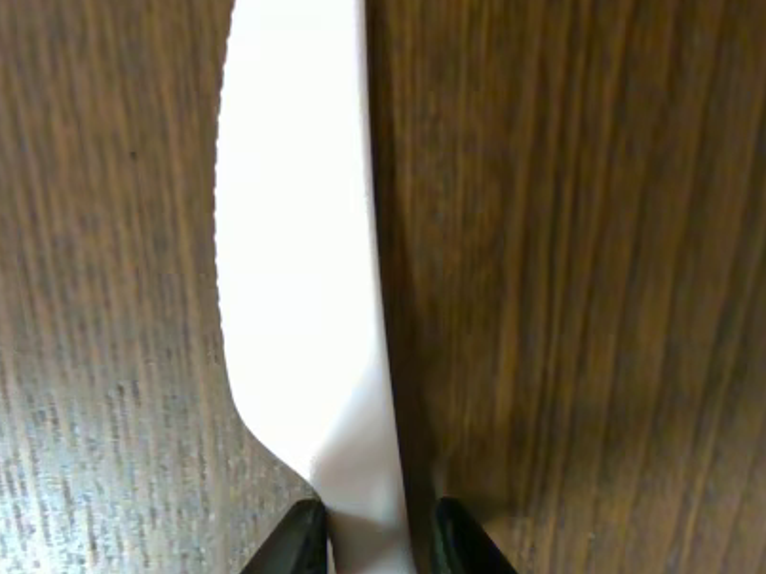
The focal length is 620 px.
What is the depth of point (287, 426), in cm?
9.4
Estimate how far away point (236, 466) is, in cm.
9.7
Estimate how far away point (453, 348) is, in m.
0.09
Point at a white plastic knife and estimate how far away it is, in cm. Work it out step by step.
Position in the image: (299, 299)
Endpoints: (223, 323), (380, 306)
Size in pixels = √((380 - 223)² + (323 - 306)²) = 158 px
Real size ≈ 2.3 cm
Distance = focal length · real size / size in pixels = 620 · 2.3 / 158 = 9.0 cm
